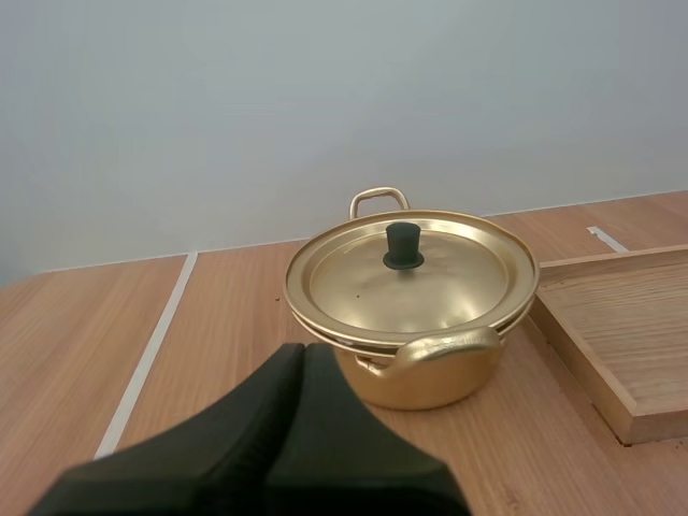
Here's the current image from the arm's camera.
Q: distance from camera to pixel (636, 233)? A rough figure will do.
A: 17 in
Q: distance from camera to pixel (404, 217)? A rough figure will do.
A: 14 in
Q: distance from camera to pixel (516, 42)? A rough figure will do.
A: 16 in
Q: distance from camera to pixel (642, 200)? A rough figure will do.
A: 20 in
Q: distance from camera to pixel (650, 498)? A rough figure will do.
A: 8 in
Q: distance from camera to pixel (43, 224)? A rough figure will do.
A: 18 in
